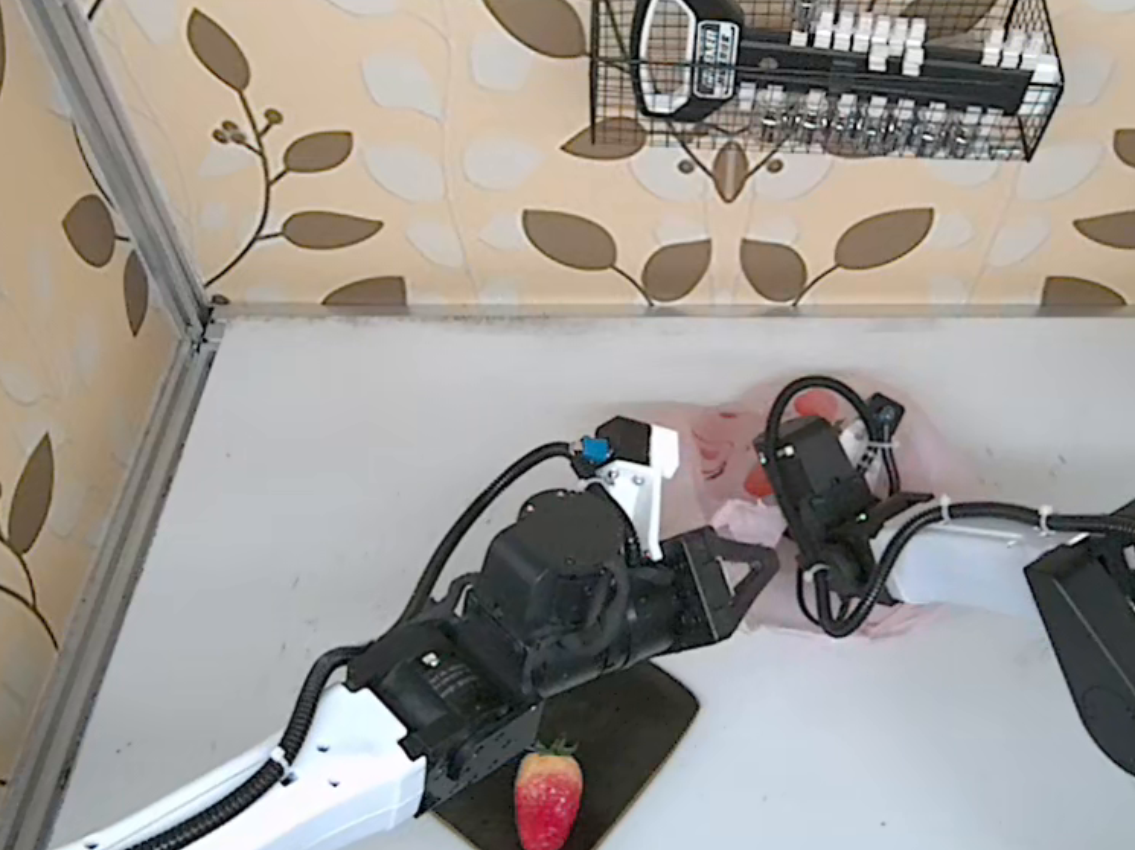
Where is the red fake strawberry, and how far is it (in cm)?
(550, 780), 84.9 cm
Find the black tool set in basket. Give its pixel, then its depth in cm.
(695, 55), 86.0 cm
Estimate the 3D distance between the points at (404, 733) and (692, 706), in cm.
41.5
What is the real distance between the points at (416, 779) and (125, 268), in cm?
83.0
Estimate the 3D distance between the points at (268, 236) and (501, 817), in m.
0.677
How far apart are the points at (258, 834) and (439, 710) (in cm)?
10.3
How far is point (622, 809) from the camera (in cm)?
87.2
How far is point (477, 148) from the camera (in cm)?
111.3
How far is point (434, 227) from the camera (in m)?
1.186
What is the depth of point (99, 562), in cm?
109.3
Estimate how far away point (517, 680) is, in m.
0.585
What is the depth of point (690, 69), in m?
0.876
